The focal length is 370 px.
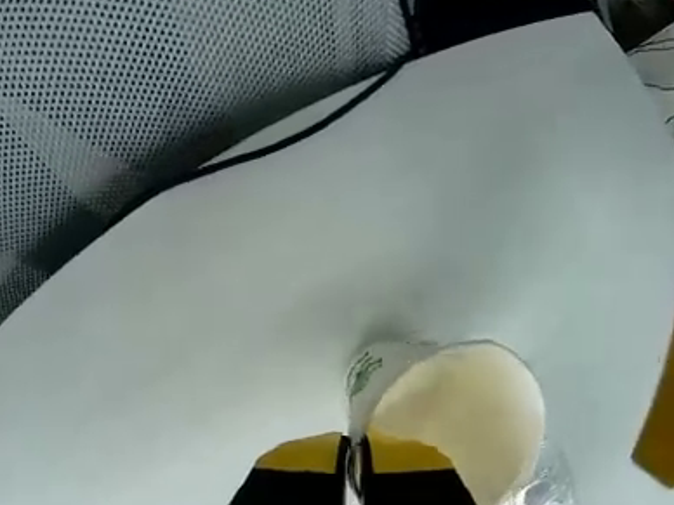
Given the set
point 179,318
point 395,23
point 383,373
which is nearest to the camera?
point 383,373

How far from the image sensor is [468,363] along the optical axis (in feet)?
0.357

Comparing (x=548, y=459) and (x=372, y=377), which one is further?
(x=548, y=459)

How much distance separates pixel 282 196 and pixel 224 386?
9.7 cm

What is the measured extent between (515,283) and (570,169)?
0.096 m

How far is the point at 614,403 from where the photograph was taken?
197mm

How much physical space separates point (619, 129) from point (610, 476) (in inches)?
11.32

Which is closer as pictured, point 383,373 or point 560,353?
point 383,373

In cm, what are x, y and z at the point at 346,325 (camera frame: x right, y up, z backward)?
(0.5, -3.5, -17.6)

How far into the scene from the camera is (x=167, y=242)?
168mm

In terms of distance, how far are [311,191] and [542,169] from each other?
14.8 cm

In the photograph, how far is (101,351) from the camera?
0.156 metres

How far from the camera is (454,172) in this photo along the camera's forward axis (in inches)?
7.64

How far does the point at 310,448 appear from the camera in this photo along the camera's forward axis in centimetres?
8.9

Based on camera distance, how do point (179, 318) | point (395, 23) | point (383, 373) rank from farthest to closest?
1. point (395, 23)
2. point (179, 318)
3. point (383, 373)

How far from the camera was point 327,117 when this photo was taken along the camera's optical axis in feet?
0.611

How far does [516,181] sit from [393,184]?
80 mm

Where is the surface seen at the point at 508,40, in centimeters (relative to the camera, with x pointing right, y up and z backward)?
(12.4, 15.8, -21.6)

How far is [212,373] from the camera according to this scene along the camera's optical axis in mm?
164

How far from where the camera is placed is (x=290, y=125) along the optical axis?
18.3cm

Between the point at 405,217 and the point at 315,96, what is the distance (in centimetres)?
9.0

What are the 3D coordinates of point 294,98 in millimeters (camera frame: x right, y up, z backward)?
(-25, 90, -198)

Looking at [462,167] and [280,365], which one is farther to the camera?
[462,167]
